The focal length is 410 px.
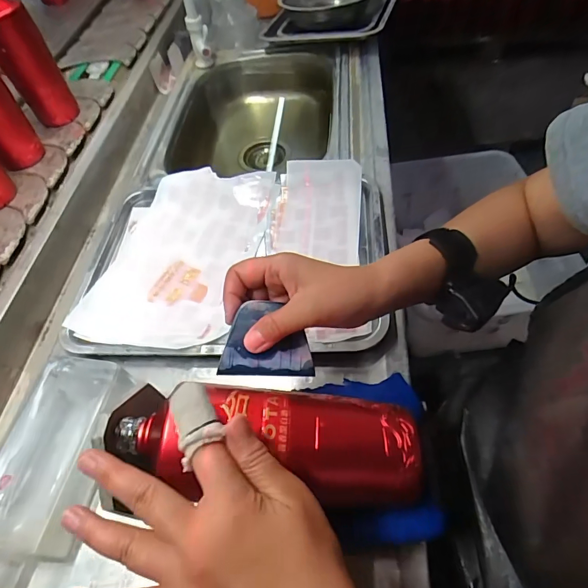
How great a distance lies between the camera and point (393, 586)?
31.8 centimetres

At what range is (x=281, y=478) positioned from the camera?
243 millimetres

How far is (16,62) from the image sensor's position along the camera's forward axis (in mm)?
681

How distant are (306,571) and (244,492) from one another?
0.05 metres

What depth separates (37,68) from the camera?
696mm

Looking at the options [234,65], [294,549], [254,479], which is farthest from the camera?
[234,65]

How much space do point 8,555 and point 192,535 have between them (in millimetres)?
228

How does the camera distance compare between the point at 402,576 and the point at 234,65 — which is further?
the point at 234,65

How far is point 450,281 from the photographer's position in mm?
365

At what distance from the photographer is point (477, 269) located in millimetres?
380

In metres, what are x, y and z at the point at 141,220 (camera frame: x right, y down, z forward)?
(-0.227, -0.110, 0.606)

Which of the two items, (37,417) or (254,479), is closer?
(254,479)

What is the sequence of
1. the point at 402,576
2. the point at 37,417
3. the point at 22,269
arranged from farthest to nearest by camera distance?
1. the point at 22,269
2. the point at 37,417
3. the point at 402,576

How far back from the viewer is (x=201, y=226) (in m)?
0.59

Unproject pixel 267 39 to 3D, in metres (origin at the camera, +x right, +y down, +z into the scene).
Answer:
(-0.058, -0.556, 0.887)

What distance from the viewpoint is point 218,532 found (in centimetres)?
21.6

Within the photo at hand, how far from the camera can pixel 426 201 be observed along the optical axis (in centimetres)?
134.2

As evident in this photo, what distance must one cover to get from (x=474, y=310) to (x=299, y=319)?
0.15 metres

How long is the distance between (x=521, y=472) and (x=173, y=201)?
543 millimetres

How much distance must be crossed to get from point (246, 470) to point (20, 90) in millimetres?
809

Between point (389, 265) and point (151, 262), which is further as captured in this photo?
point (151, 262)

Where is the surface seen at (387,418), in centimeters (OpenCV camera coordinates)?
(6.9, 9.2, 29.9)

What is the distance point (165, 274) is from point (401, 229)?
105.7 cm
